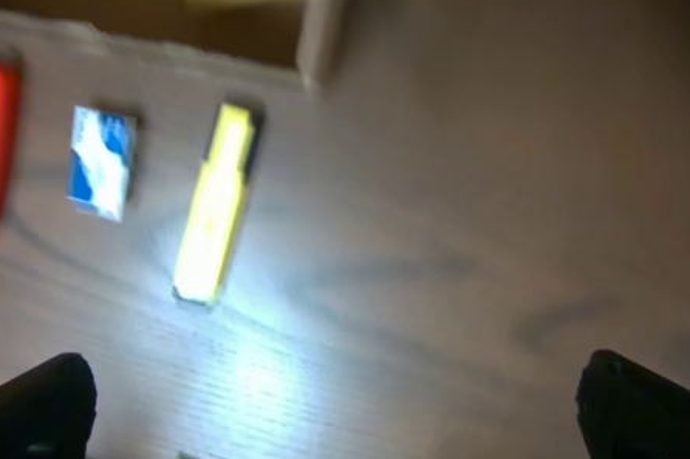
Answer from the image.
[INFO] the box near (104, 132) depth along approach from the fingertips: 18.9cm
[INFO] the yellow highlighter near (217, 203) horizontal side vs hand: Left
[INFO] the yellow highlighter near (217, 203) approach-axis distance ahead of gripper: 18.1cm
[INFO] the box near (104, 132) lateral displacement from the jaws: Left by 12.3cm
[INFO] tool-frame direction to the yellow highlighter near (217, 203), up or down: Down
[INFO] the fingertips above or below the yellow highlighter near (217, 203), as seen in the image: Below
